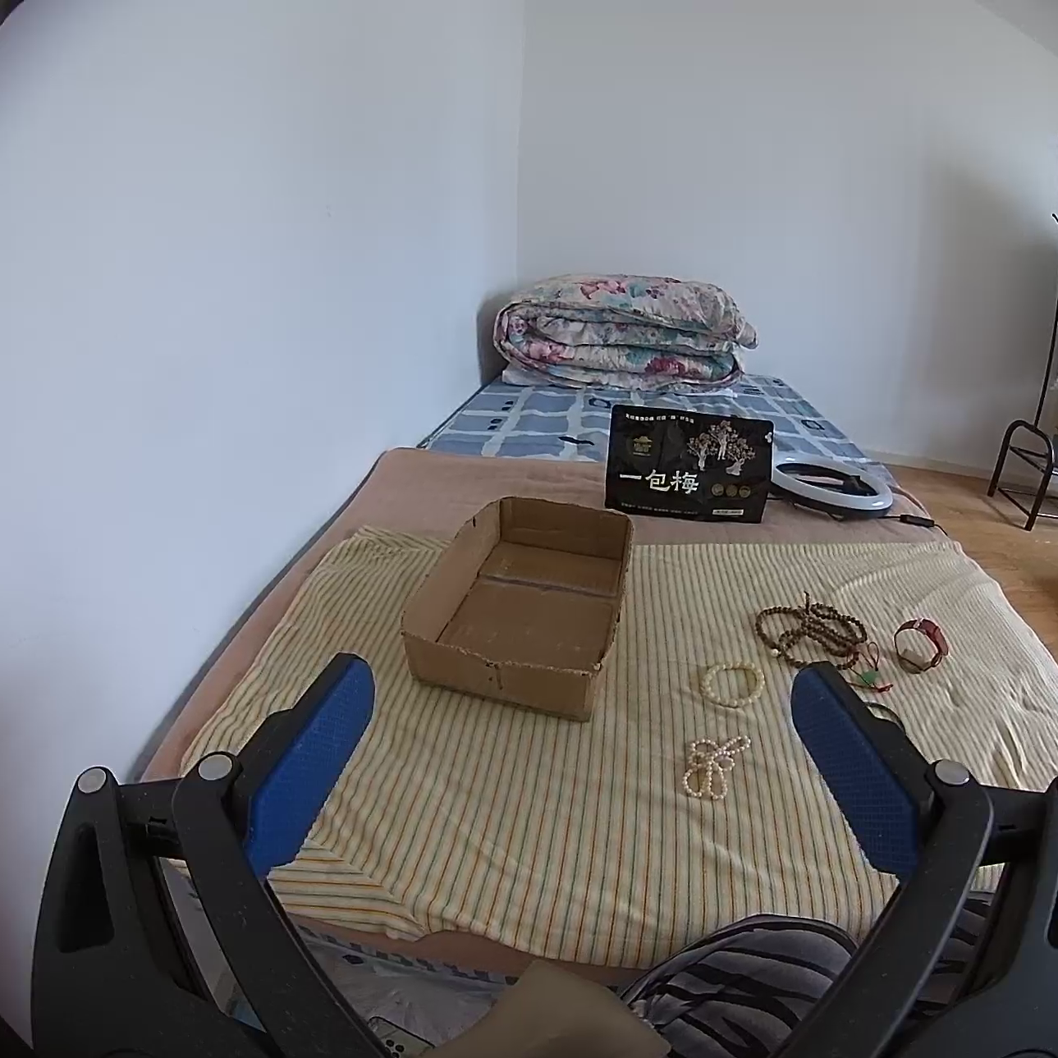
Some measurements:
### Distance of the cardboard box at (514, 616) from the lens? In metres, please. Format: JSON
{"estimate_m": 0.499}

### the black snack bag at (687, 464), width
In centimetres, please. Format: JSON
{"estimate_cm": 15.1}

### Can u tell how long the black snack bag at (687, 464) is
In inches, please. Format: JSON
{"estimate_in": 9.2}

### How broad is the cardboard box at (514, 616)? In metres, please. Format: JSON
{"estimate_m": 0.191}

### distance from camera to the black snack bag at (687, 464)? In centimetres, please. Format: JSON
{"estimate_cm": 69.5}

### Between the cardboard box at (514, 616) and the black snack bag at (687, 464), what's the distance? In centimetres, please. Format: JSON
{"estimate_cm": 34.0}

